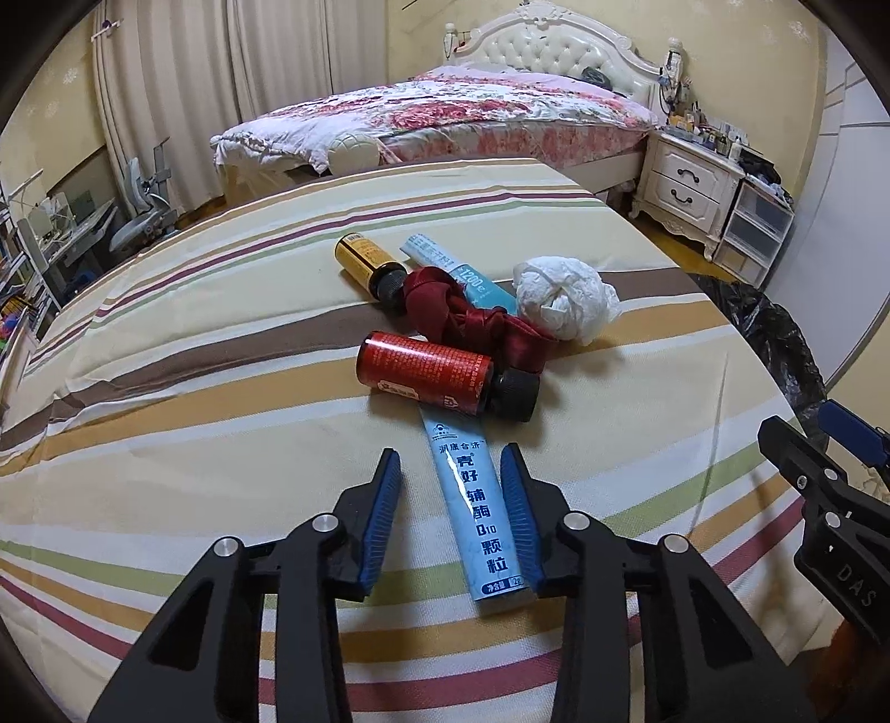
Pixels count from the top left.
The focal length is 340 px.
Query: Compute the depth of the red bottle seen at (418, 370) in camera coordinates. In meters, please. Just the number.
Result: 0.128
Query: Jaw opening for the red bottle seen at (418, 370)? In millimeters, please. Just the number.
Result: 22
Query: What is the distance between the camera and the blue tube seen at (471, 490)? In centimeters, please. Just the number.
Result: 11.0
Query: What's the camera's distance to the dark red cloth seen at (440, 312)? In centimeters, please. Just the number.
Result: 13.6
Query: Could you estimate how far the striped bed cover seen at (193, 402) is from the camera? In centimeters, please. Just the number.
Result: 14.5
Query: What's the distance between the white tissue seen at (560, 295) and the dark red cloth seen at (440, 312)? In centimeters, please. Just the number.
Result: 5.3
